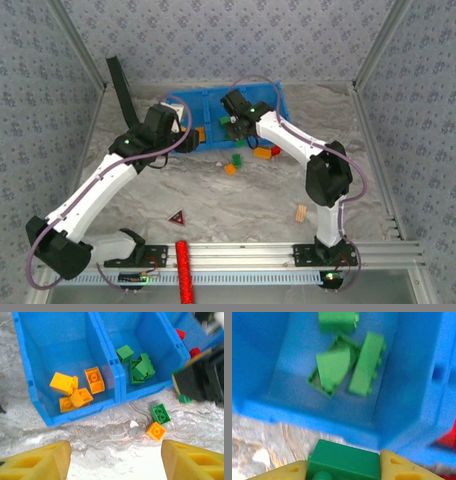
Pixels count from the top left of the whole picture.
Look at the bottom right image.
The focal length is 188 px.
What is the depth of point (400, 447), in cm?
15.2
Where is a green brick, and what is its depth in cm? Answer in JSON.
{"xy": [344, 464], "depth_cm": 7.7}
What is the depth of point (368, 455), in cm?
8.5
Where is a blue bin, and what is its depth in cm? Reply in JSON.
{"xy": [413, 352], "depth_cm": 15.1}
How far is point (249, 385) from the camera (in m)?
0.170
